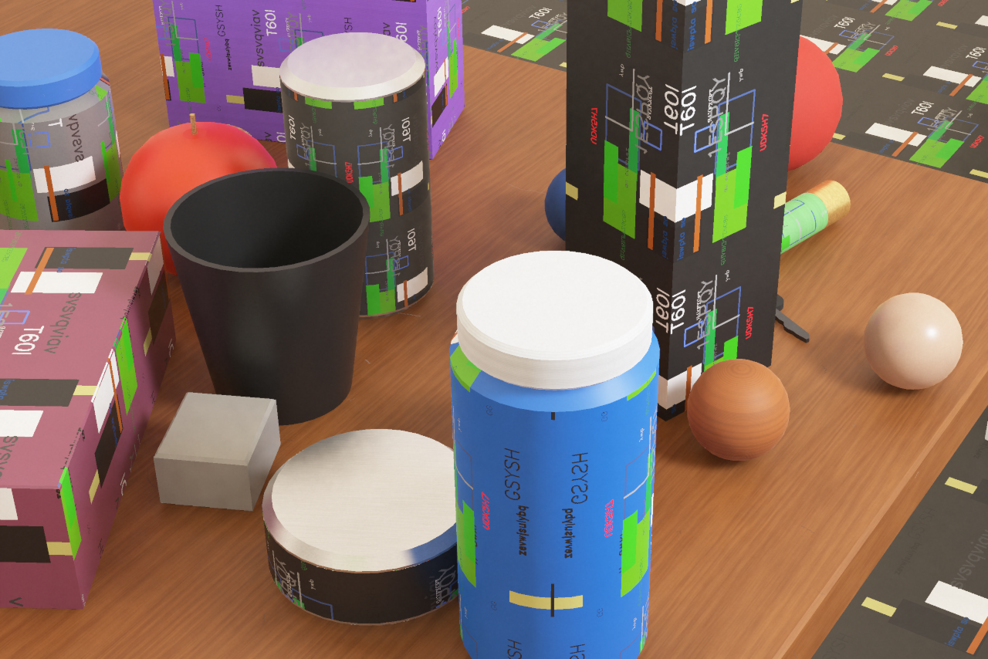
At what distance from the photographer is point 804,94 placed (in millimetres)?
907

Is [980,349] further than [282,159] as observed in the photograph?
No

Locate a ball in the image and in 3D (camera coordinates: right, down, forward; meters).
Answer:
[738,410], at (0.100, 0.033, 0.720)

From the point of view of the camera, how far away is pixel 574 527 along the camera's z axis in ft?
1.927

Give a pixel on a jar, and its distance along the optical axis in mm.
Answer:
(57, 135), 851 mm

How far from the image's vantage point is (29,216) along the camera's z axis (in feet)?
2.864

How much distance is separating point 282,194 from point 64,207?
0.475 feet

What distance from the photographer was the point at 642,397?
0.574 m

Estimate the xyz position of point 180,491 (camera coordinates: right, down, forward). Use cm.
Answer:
(-12.9, 6.7, 72.3)

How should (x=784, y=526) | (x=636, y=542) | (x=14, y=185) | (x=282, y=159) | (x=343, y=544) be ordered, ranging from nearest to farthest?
1. (x=636, y=542)
2. (x=343, y=544)
3. (x=784, y=526)
4. (x=14, y=185)
5. (x=282, y=159)

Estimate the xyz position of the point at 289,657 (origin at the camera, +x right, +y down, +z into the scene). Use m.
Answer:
(-0.076, 0.122, 0.655)

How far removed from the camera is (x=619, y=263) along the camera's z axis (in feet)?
2.473

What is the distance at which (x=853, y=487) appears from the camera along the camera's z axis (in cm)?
73.2

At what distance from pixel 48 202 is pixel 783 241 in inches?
14.26

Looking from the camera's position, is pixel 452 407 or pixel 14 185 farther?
pixel 14 185

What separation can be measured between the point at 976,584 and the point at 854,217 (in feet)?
3.793

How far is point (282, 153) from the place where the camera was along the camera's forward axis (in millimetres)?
982

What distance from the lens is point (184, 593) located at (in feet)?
2.246

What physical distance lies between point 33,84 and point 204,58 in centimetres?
15.3
